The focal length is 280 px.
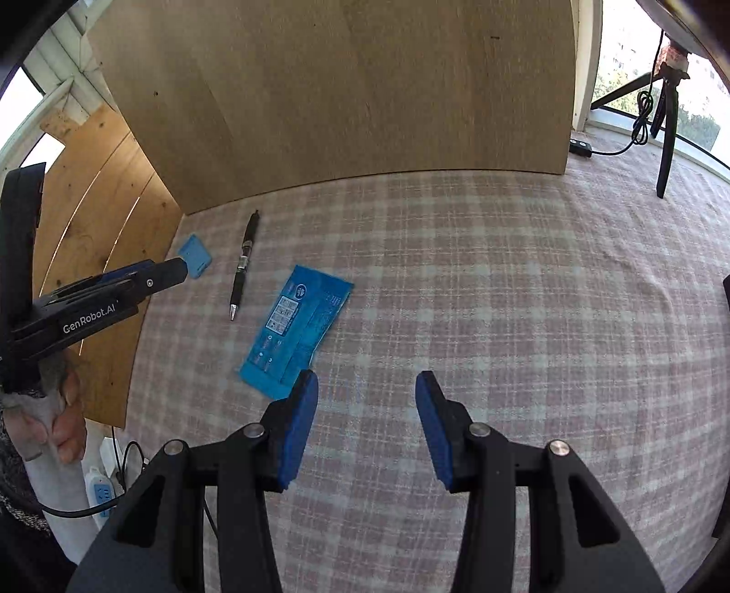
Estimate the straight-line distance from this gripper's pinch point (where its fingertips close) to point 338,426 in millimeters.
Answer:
92

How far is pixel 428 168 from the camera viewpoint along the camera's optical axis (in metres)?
0.256

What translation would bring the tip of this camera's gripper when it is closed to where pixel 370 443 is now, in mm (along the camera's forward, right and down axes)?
(58, 2, 65)

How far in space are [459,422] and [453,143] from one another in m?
0.245

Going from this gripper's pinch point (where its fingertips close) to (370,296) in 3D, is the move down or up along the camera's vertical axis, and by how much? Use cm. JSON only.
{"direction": "up", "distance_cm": 4.3}

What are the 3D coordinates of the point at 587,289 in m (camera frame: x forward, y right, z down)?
(0.183, 0.187, -0.013)

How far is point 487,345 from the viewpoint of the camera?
19.2cm

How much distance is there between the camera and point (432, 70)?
0.168 meters

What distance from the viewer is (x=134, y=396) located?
0.883 feet

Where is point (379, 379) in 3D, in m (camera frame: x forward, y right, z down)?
(0.204, 0.010, 0.056)

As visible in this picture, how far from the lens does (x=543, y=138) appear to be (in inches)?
7.62

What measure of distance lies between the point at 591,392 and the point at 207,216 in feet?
1.596

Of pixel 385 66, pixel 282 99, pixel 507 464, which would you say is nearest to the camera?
pixel 507 464

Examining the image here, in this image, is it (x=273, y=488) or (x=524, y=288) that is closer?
(x=273, y=488)

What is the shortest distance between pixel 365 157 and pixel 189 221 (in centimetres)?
29.6

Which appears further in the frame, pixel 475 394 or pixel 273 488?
pixel 475 394

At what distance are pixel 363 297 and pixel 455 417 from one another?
160 mm

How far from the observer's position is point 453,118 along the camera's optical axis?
0.203 meters

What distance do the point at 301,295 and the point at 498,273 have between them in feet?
0.560

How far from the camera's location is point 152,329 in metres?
0.301

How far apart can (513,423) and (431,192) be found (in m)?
0.219

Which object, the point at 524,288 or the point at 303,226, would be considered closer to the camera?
the point at 524,288

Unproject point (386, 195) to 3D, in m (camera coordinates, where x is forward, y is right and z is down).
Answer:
(0.271, 0.021, -0.111)

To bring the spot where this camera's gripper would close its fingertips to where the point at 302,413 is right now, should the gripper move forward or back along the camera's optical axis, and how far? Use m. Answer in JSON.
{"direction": "back", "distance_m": 0.038}

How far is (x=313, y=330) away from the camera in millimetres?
231

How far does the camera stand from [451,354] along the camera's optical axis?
0.198 meters

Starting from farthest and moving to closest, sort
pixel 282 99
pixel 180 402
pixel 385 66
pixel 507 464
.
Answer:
pixel 180 402
pixel 282 99
pixel 385 66
pixel 507 464
